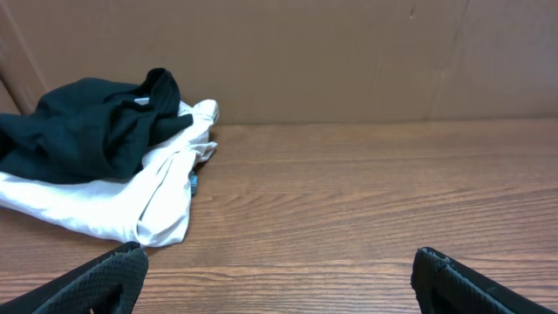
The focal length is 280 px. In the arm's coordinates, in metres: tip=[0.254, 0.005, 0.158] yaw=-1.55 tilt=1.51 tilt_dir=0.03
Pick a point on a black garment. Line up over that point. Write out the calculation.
Black garment: pixel (78, 143)
Where the gripper would land: below the picture
Error right in the picture ≈ -0.219 m
Error up in the picture ≈ 0.205 m
Picture right, in the arm's axes = (cos(yaw), sin(yaw)) = (cos(-1.55), sin(-1.55)) = (0.021, -1.000)
Picture up, in the arm's axes = (-sin(yaw), cos(yaw)) = (1.000, 0.021)
Move = error right × picture right + error up × picture up = -0.219 × (0.021, -1.000) + 0.205 × (1.000, 0.021) = (0.200, 0.223) m
New position = tip + move = (0.254, 0.005) + (0.200, 0.223) = (0.454, 0.228) m
Length of the move = √(0.200² + 0.223²) = 0.300 m
Lined up before the move (within 0.02 m)? 0.300 ≥ 0.02, so no
